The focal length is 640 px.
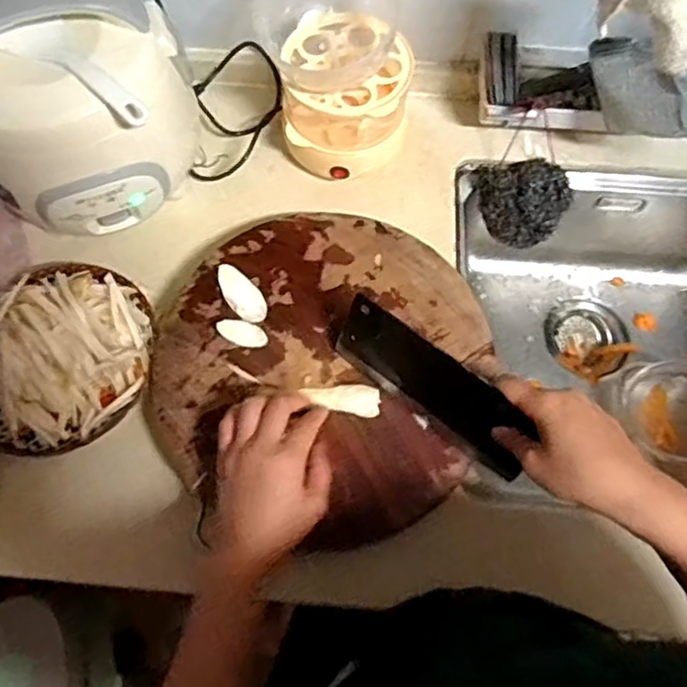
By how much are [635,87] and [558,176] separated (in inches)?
5.54

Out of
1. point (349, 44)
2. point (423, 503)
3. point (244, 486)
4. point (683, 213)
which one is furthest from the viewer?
point (683, 213)

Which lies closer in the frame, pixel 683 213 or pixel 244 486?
pixel 244 486

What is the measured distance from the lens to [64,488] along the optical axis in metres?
0.612

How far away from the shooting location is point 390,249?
2.139 feet

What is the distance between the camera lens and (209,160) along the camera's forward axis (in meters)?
0.747

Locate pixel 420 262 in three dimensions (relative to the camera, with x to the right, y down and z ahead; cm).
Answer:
(7.8, -8.6, 64.9)

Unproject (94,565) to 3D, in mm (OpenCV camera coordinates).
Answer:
(-224, 193, 601)

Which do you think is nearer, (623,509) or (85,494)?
(623,509)

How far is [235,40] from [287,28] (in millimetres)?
122

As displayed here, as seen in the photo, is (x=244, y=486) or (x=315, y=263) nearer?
(x=244, y=486)

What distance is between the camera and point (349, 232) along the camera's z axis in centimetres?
66.0

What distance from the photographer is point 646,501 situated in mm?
435

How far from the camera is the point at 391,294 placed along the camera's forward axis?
63.5cm

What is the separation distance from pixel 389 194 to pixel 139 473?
0.402 metres

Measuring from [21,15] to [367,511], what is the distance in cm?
54.2

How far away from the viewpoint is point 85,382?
1.977 ft

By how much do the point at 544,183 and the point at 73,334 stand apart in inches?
20.67

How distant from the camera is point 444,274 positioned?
64.5cm

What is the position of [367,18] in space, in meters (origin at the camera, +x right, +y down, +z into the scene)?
(0.026, -0.354, 0.648)

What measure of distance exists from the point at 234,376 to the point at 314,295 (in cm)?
11.1

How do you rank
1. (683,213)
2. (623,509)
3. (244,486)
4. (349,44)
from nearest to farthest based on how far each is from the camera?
(623,509)
(244,486)
(349,44)
(683,213)

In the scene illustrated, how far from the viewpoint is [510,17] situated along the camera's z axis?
665mm
